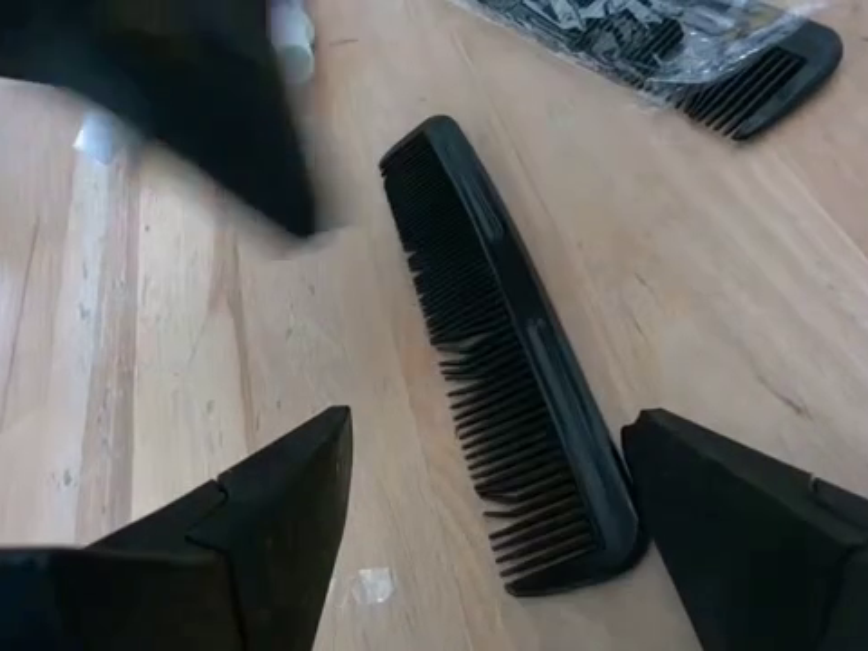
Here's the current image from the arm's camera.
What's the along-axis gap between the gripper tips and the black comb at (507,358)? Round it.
2 cm
